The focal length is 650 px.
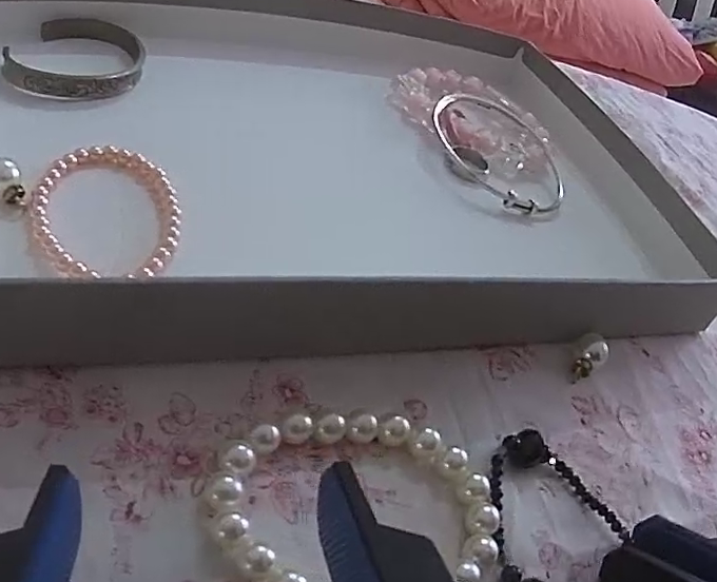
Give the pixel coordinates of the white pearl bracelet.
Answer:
[330, 429]

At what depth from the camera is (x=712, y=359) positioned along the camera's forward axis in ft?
0.880

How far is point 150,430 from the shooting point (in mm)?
153

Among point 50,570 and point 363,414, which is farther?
point 363,414

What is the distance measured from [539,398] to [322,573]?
10.0 centimetres

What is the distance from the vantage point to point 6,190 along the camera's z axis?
0.183 meters

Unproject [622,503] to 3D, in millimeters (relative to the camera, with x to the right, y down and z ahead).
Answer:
(89, 66, 191)

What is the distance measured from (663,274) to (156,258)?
0.236 metres

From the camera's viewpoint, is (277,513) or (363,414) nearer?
(277,513)

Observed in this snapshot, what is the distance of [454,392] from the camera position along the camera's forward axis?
0.648ft

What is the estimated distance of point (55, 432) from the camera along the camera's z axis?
142 millimetres

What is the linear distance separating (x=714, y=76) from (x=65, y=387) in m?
2.498

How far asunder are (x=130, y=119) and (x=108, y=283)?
0.421 ft

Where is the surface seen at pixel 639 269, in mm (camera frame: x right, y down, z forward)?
(137, -11, 291)

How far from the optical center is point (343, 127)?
0.934ft

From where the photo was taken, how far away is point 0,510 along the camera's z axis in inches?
4.85

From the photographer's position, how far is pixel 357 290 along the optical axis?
0.166m

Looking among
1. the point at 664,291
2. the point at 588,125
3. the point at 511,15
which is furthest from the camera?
the point at 511,15
